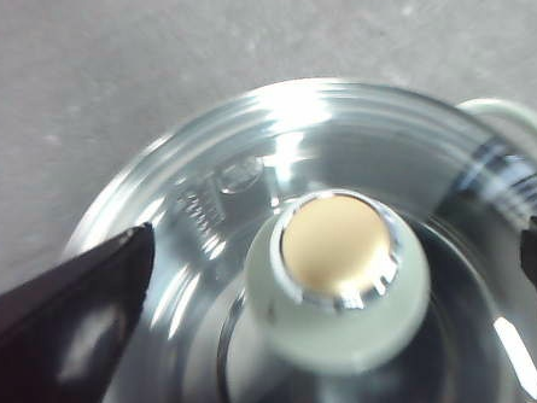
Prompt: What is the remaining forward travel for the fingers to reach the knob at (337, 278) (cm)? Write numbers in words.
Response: Four centimetres

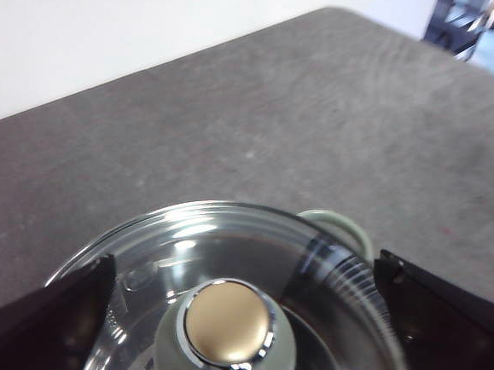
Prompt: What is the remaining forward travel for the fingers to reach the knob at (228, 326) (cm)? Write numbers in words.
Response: Three centimetres

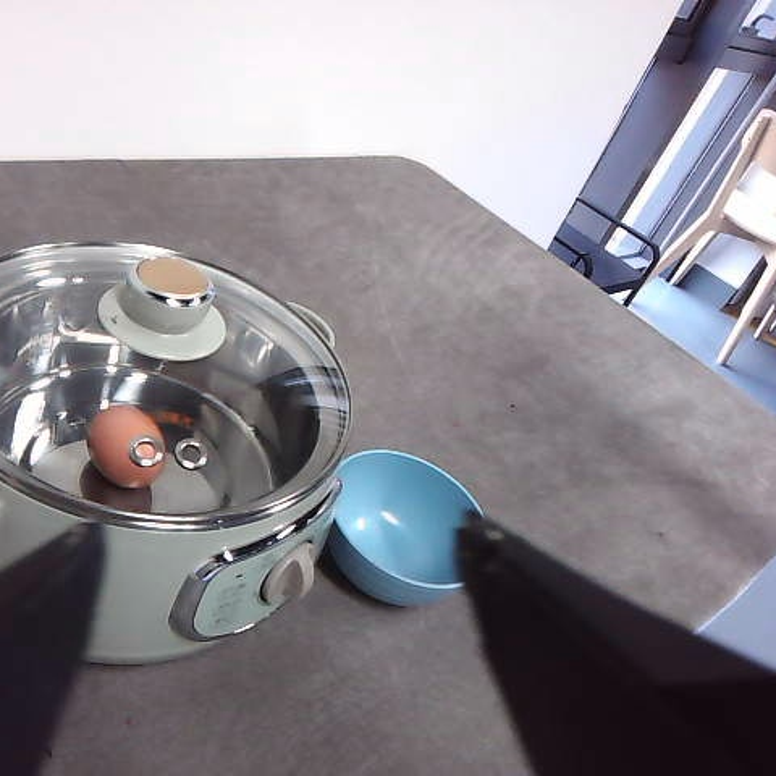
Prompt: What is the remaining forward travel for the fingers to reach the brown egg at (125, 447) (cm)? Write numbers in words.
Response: Thirty centimetres

